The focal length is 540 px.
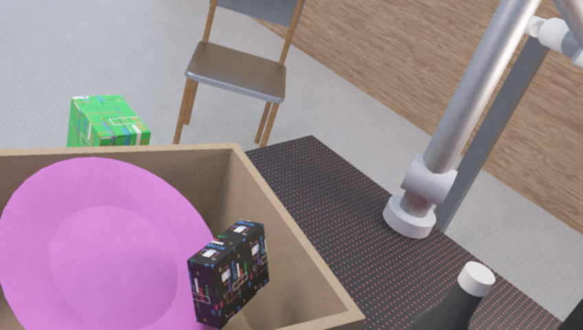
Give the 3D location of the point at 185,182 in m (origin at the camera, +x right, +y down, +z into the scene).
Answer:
(-0.135, 0.022, 0.696)

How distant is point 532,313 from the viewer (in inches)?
34.80

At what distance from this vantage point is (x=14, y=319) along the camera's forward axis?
0.594 m

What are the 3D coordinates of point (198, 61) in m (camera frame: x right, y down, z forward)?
(-0.409, -0.455, 2.395)

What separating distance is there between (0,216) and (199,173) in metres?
0.229

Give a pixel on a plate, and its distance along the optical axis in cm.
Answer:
(100,249), 51.0 cm

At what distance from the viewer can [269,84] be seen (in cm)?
241.9

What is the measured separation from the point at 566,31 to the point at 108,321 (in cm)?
84.0

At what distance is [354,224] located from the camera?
0.943 meters

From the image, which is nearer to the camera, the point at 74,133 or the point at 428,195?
the point at 74,133

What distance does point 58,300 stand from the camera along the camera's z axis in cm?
45.5

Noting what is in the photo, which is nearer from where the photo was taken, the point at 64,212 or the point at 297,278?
the point at 64,212

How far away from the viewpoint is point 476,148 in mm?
2173

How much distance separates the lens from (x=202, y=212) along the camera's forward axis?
0.743 meters

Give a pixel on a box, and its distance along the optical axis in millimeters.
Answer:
[228,273], 507 millimeters

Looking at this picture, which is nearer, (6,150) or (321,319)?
(321,319)

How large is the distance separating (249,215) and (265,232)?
0.040m

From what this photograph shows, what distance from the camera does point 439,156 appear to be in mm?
901

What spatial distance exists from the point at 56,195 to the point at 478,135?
1.915 m
